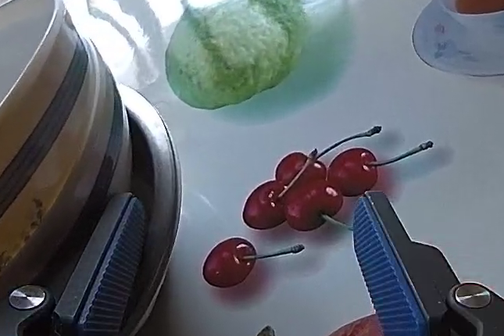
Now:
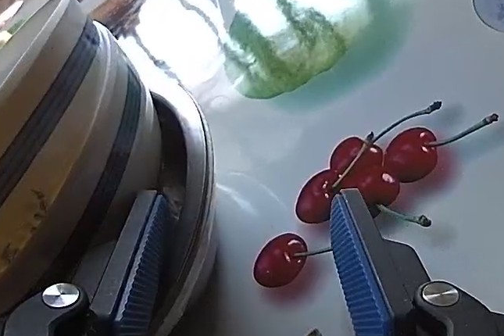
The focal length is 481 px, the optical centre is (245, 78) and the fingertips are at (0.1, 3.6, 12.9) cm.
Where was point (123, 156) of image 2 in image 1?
[112, 164]
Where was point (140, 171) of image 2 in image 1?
[116, 176]
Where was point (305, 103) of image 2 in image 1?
[249, 117]
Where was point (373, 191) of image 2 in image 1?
[319, 202]
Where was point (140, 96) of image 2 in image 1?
[120, 103]
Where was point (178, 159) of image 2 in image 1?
[144, 165]
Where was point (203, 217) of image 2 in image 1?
[174, 223]
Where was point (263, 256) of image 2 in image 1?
[212, 258]
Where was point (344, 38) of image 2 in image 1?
[288, 59]
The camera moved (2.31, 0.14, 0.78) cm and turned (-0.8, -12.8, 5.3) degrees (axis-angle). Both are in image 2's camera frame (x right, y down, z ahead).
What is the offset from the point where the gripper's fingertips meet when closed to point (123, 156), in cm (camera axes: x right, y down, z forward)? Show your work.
Match in image 1: (112, 164)
Lens distortion: small
Without the rotation = (112, 164) rotated by (0.8, 12.8, -5.3) degrees = (231, 161)
Parallax in x = 231 - 123 = 108 px
Pixels from centre = 231 - 245 = -14 px
Depth = (focal length * move right - pixels from centre * move ahead) / parallax = (481 * 2.31 - (-14) * 0.78) / 108 = (1111.11 - (-10.92)) / 108 = 1122.03 / 108 = 10.4 cm
Right of the camera = (x - centre x) * depth / focal length = (123 - 245) * 10.4 / 481 = -2.6 cm
Down from the camera = (y - centre y) * depth / focal length = (156 - 78) * 10.4 / 481 = 1.7 cm
From the fingertips = (right, down, depth) - fingertips = (-2.6, 1.7, 10.4) - (0.1, 3.6, 12.9) = (-2.7, -1.9, -2.5) cm
Between the fingers? no
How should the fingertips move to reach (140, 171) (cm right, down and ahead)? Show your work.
Match in image 1: (116, 176)
Lens distortion: small
Without the rotation = (116, 176) rotated by (0.8, 12.8, -5.3) degrees = (235, 172)
Parallax in x = 235 - 140 = 95 px
Pixels from centre = 235 - 245 = -10 px
Depth = (focal length * move right - pixels from centre * move ahead) / parallax = (481 * 2.31 - (-10) * 0.78) / 95 = (1111.11 - (-7.8)) / 95 = 1118.91 / 95 = 11.8 cm
Right of the camera ~ -2.7 cm
Down from the camera ~ 2.4 cm
From the fingertips = (right, down, depth) - fingertips = (-2.7, 2.4, 11.8) - (0.1, 3.6, 12.9) = (-2.8, -1.2, -1.1) cm
Between the fingers? maybe
